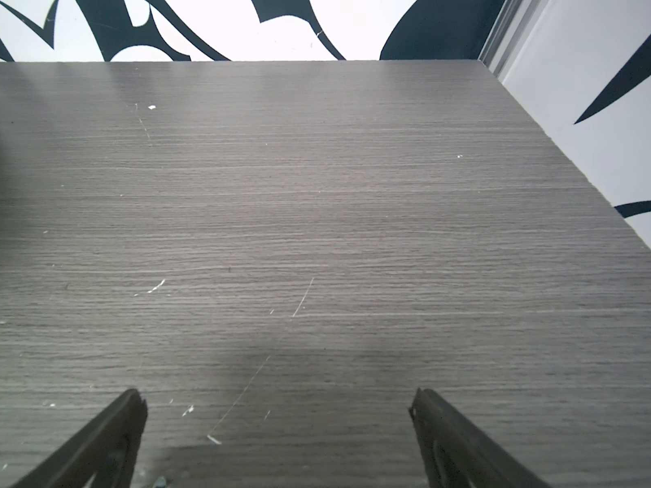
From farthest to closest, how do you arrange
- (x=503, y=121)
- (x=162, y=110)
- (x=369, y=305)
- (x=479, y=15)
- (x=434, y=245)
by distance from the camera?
(x=479, y=15) → (x=503, y=121) → (x=162, y=110) → (x=434, y=245) → (x=369, y=305)

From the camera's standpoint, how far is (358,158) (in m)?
0.248

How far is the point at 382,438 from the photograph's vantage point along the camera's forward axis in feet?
0.423

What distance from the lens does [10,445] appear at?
0.103m

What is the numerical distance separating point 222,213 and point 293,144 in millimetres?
98

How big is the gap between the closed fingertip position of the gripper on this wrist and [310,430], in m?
0.044

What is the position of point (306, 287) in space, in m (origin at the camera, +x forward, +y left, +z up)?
(0.167, 0.013, -0.025)

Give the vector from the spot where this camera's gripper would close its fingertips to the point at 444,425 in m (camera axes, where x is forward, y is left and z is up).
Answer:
(-0.012, -0.046, 0.004)

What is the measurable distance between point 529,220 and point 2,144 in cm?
45.7

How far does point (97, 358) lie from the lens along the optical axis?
12.8cm

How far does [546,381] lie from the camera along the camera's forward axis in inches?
6.10

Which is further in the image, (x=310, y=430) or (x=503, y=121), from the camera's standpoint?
(x=503, y=121)

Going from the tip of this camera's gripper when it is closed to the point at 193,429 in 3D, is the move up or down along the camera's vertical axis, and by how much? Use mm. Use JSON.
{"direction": "down", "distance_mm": 29}

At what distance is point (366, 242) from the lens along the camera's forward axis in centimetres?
19.4

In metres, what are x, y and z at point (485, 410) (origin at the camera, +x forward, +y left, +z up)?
(0.143, -0.075, -0.074)

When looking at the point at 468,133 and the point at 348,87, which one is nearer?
the point at 468,133

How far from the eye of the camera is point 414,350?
0.155 m

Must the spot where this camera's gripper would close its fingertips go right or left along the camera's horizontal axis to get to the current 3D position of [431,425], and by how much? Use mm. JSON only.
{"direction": "right", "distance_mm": 45}

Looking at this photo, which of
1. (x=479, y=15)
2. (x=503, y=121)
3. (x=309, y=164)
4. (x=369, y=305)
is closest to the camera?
(x=369, y=305)

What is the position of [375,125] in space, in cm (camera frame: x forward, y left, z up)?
(28.3, -4.7, 11.0)

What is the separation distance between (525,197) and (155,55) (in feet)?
1.462

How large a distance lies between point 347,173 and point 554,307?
156 millimetres

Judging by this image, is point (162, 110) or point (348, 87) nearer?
point (162, 110)

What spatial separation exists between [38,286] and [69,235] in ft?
0.123

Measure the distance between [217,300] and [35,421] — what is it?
9.6 centimetres

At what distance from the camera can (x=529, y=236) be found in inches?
8.46

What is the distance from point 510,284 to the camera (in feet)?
0.616
